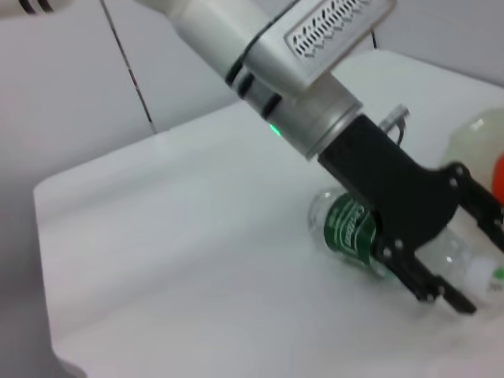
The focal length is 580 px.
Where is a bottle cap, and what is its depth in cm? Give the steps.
Pixel: (484, 277)
Edge pixels: (476, 297), (495, 259)
Size in pixels = √((495 − 476)² + (297 − 259)²) = 42 px
Real size ≈ 3.1 cm
Distance = focal length × real size ÷ size in pixels = 580 × 3.1 ÷ 42 = 42.8 cm
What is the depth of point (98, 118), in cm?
88.6
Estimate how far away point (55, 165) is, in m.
0.877
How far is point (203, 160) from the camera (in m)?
0.791
